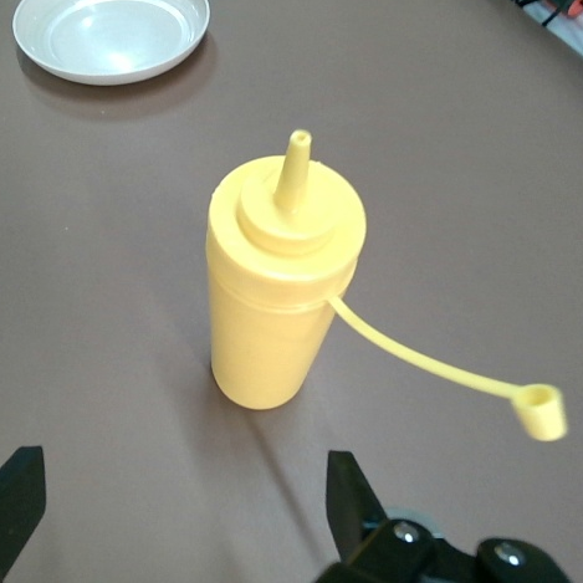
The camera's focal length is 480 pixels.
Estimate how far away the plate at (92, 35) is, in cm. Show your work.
Actual size: about 18.9 cm
Edge pixels: (15, 36), (201, 36)
Size in the image = 201 - 15 = 186 px
Distance = focal length * actual size / size in the image = 480 * 18.9 / 186 = 48.8 cm
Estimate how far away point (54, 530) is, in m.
0.274
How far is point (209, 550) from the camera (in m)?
0.268
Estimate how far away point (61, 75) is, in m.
0.452
